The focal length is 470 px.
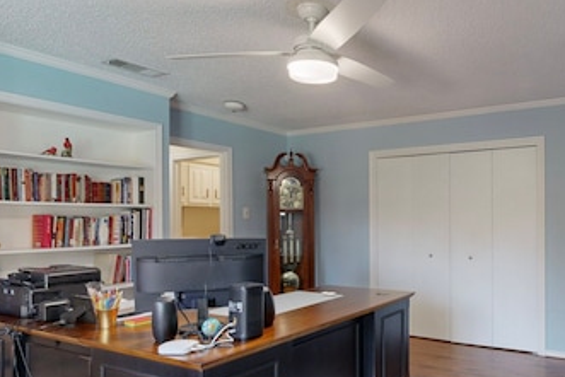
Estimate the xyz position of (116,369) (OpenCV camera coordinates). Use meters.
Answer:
(-0.64, 0.71, 1.86)

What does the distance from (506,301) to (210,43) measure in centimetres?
349

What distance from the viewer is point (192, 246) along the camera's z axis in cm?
209

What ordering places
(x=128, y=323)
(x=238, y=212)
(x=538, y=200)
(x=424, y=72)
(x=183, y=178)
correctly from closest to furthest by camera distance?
1. (x=128, y=323)
2. (x=424, y=72)
3. (x=538, y=200)
4. (x=238, y=212)
5. (x=183, y=178)

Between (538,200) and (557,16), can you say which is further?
(538,200)

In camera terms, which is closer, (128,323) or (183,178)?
(128,323)

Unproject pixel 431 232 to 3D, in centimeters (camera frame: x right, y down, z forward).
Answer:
(155, 47, 479)

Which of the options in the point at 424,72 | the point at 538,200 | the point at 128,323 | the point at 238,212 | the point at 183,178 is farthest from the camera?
the point at 183,178

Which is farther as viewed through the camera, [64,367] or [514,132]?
[514,132]

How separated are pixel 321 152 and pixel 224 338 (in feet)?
12.9

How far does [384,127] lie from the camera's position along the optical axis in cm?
515

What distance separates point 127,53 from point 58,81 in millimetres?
557

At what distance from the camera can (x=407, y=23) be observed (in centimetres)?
263

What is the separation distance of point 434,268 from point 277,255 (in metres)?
1.67

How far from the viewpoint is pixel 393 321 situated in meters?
2.90

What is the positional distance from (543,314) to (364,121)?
263cm

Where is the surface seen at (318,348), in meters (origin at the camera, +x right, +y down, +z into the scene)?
(0.19, 0.83, 2.38)

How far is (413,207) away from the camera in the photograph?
16.1 feet

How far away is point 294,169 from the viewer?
5.27 meters

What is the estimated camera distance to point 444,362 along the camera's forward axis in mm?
3967

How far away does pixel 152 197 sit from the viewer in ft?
13.0

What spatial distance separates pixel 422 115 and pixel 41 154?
345cm

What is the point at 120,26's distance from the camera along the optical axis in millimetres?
2817
